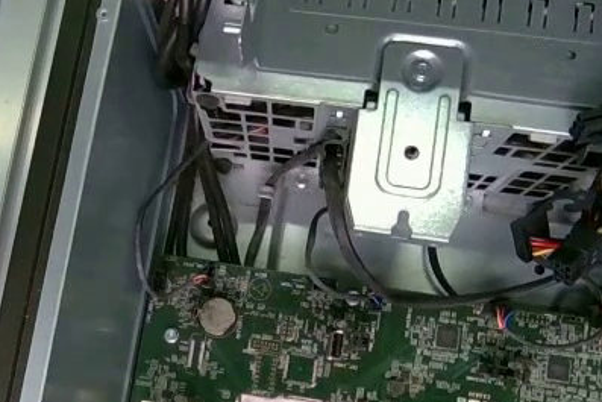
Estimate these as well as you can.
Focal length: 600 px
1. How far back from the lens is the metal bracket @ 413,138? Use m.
0.249 metres
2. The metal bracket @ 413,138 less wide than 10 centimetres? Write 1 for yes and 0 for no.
1
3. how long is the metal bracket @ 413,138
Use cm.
8.2 centimetres
